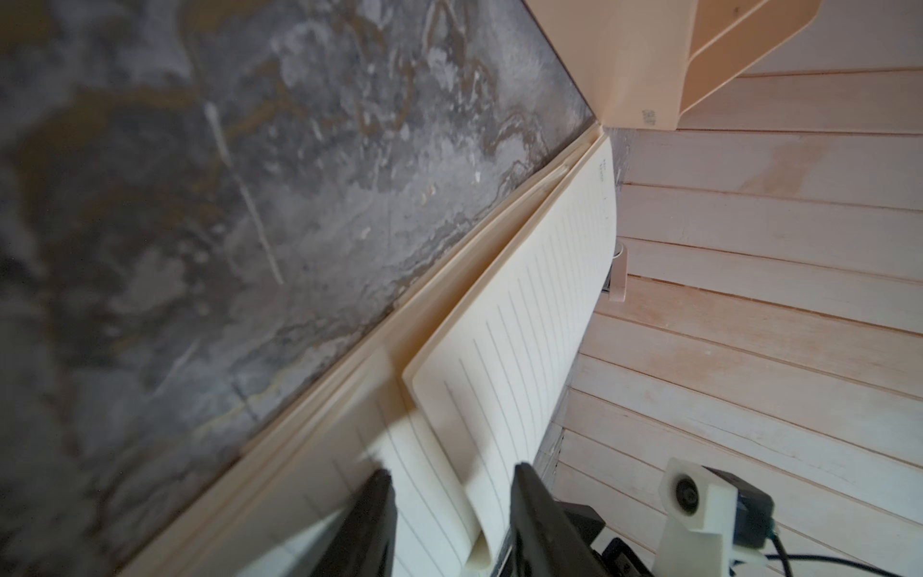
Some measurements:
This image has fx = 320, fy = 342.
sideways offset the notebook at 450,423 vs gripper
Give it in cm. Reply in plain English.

It's 0.1 centimetres left.

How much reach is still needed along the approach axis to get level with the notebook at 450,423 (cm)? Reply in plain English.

Around 0.9 centimetres forward.

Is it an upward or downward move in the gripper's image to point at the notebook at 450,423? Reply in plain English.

Up.

